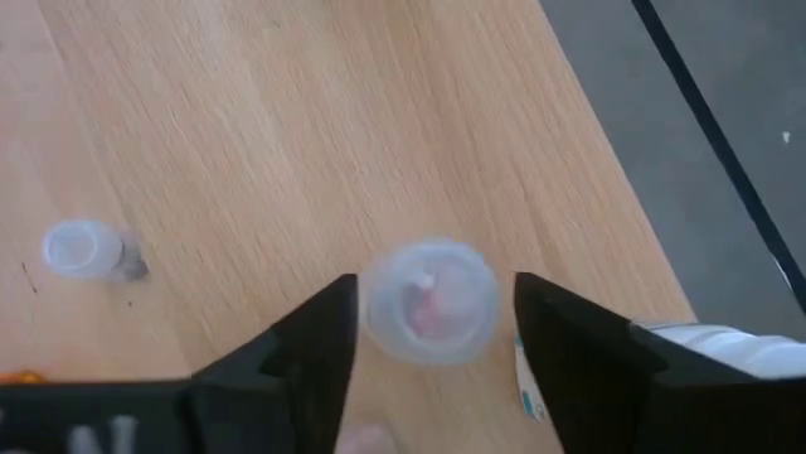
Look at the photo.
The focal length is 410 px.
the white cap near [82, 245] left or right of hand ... left
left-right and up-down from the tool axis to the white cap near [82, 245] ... 181 mm left, then 29 mm down
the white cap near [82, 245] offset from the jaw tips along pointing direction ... 102 mm
